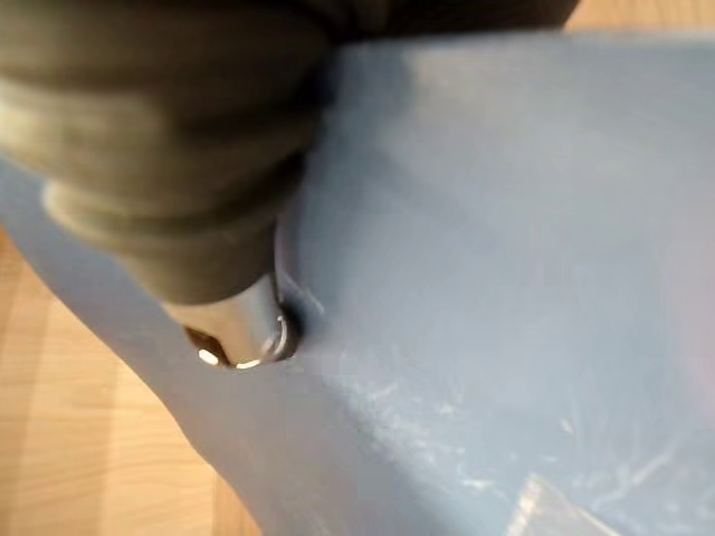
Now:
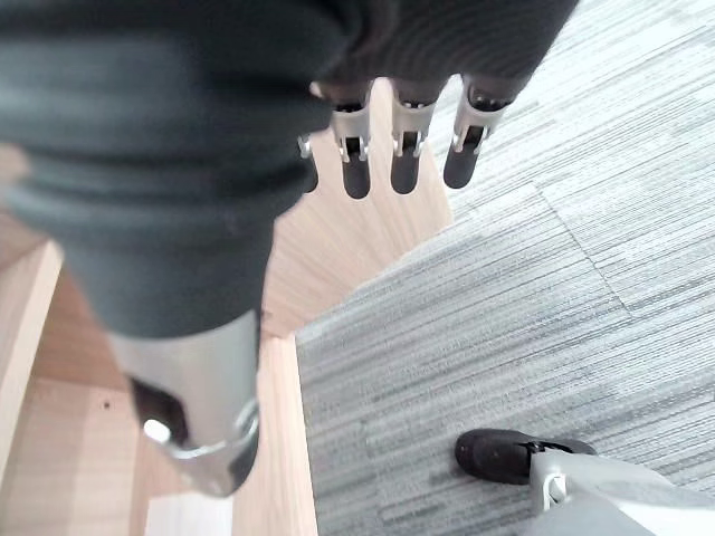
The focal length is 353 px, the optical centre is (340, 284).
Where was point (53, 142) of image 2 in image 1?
moved
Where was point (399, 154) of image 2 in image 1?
moved
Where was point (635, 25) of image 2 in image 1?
out of view
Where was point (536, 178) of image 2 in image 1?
out of view
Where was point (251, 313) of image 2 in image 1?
on the gripper
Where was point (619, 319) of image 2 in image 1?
out of view
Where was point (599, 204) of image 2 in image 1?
out of view
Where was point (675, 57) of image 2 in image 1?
out of view
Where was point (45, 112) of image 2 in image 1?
moved
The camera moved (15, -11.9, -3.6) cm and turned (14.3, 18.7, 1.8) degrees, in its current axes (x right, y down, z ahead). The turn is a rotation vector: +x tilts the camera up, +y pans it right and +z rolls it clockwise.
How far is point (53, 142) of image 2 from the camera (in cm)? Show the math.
In image 1: it moved, so can't triangulate
Depth by eye ≈ 5.0 cm
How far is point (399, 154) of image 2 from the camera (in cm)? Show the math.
In image 1: it moved, so can't triangulate
Depth by eye ≈ 18.0 cm
